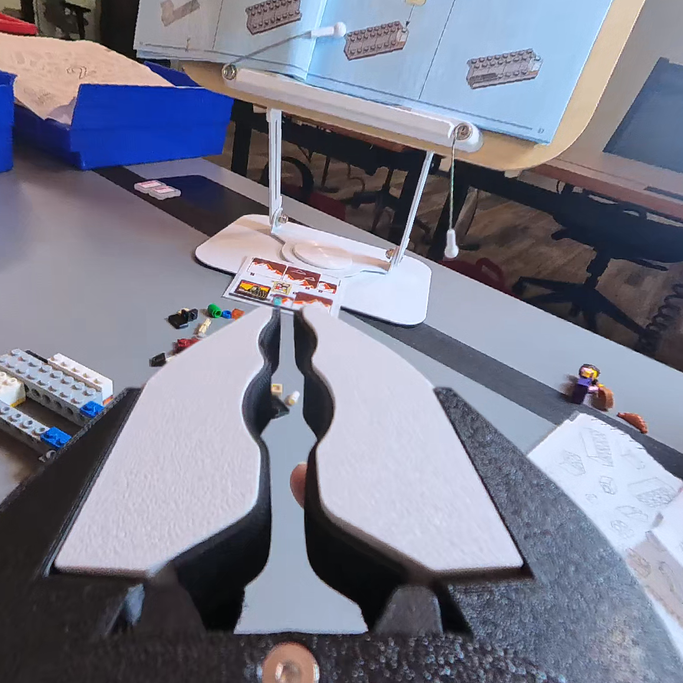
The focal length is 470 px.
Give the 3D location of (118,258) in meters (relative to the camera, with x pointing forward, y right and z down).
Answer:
(0.403, -0.201, -0.073)

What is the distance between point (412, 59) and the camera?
1.162 feet

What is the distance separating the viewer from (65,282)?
0.35 m

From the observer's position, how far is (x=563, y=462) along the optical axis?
0.31m

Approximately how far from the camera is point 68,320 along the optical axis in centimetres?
31.5

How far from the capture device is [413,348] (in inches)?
15.64

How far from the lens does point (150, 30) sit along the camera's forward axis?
0.40 metres

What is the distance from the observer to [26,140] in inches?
23.71

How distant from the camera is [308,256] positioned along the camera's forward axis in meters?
0.48

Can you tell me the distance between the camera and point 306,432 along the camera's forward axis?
285 millimetres

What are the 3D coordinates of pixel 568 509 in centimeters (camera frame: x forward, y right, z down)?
(7.6, 3.4, 2.5)

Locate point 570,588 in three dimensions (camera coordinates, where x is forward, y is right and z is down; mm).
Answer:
(65, 29, 32)
